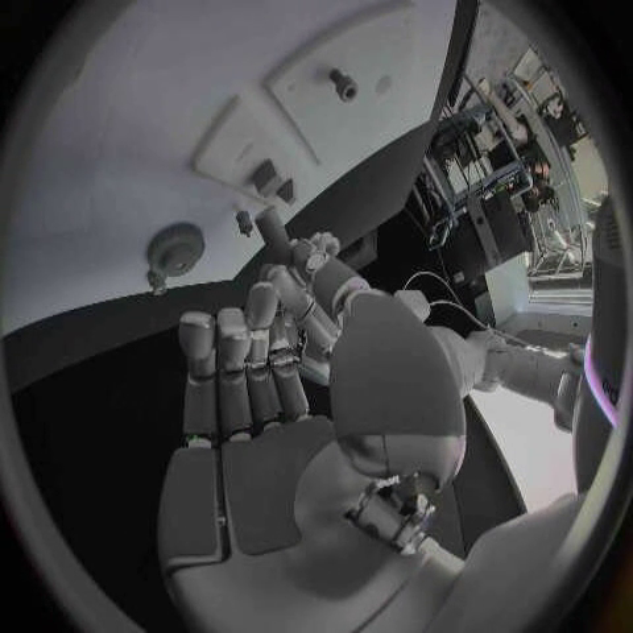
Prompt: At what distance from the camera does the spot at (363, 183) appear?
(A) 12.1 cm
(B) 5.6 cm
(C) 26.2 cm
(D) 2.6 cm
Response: C

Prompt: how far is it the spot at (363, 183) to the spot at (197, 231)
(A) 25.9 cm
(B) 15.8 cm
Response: A

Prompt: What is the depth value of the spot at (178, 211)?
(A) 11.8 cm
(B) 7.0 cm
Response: A

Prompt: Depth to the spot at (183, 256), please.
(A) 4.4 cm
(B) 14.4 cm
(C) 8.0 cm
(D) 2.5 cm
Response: B

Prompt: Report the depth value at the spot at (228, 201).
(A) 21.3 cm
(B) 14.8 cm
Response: B

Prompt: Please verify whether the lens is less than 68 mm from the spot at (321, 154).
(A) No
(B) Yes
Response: A

